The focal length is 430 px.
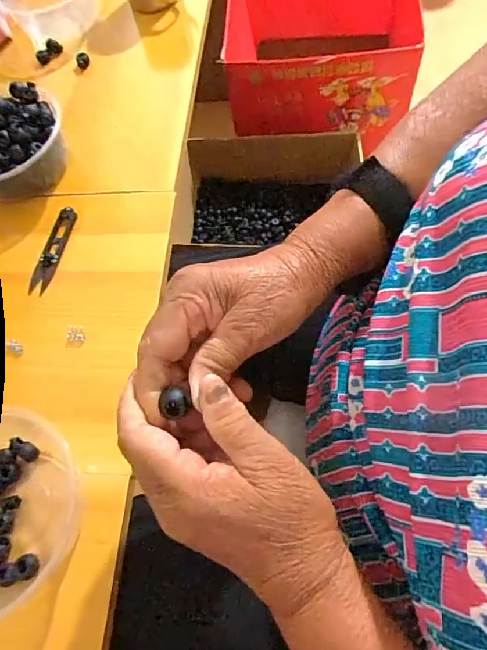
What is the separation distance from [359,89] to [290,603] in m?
0.847

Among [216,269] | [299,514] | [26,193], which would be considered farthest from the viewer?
[26,193]

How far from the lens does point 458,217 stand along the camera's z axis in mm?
194

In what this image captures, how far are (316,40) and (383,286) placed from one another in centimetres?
105.6

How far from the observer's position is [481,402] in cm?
16.0

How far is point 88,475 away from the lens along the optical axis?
1.191ft

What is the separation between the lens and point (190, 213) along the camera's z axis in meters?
0.863

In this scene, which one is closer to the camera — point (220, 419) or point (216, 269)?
point (220, 419)

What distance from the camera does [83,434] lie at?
0.373 m

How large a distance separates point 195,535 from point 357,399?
0.122 meters

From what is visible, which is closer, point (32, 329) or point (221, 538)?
point (221, 538)

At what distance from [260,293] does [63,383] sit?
0.807 feet

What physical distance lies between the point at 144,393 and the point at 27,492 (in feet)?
0.670

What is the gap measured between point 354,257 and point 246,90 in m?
0.669

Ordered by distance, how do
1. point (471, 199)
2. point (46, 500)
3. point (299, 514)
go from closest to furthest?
point (471, 199) < point (299, 514) < point (46, 500)

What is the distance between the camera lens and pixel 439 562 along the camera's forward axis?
0.563 ft

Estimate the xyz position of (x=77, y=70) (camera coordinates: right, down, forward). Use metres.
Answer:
(-0.223, -0.341, 0.577)

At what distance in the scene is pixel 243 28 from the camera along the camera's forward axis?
1003mm

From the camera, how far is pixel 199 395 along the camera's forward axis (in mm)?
225

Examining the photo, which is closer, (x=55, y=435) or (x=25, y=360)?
(x=55, y=435)

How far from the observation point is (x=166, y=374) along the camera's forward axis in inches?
9.50

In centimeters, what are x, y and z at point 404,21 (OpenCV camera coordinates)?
(38.7, -73.1, 103.7)

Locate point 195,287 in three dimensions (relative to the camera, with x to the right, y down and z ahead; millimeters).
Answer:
(-26, -21, 237)
